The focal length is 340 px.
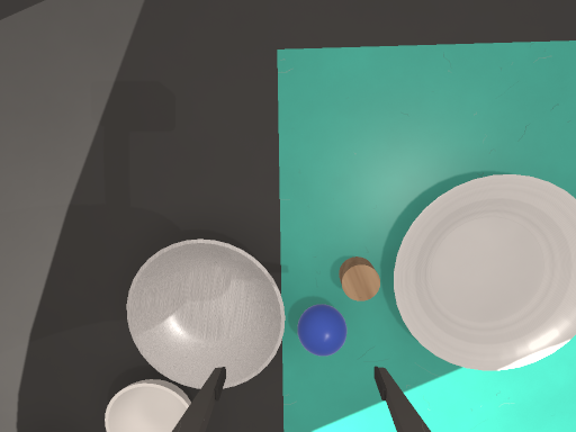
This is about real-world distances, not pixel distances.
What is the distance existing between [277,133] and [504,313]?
0.782 ft

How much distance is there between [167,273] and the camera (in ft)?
0.913

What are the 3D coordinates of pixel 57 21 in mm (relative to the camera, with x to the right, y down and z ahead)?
(-179, -151, 261)

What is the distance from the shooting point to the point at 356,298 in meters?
0.263

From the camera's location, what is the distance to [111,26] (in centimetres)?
26.0

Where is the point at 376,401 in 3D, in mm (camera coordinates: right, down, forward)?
(79, 166, 301)

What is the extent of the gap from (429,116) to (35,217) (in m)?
0.337

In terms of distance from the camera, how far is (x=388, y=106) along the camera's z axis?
25.9 centimetres

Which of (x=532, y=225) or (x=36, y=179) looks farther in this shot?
(x=36, y=179)

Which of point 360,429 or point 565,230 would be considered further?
point 360,429

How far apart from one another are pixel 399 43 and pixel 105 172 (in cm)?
25.5

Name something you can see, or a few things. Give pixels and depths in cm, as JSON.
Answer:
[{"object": "ball", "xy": [322, 330], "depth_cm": 25.2}, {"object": "plate", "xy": [491, 272], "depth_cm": 27.3}, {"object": "cylinder", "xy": [359, 279], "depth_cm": 26.0}, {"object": "bowl", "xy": [205, 313], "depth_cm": 29.0}]

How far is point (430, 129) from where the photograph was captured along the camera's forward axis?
26.1 cm

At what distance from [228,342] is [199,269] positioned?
7.0cm

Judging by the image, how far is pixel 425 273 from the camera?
0.894 feet

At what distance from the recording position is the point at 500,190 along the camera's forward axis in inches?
9.87

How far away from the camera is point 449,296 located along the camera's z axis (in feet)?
0.910

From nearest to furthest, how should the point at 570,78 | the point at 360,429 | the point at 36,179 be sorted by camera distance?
the point at 570,78 < the point at 36,179 < the point at 360,429
